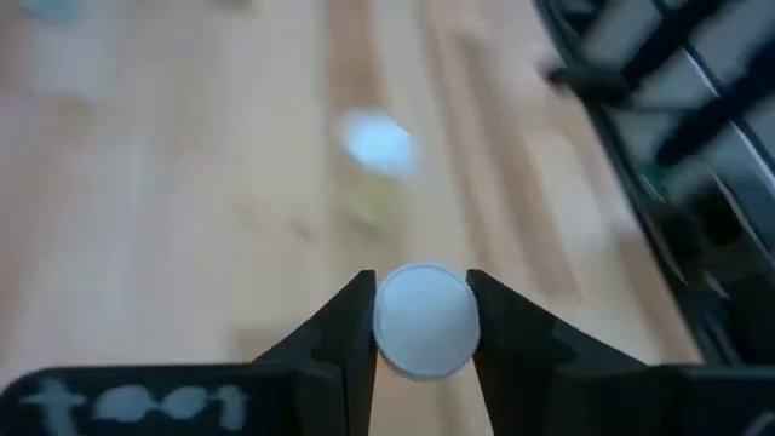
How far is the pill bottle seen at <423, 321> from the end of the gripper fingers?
Something like 2.2 centimeters.
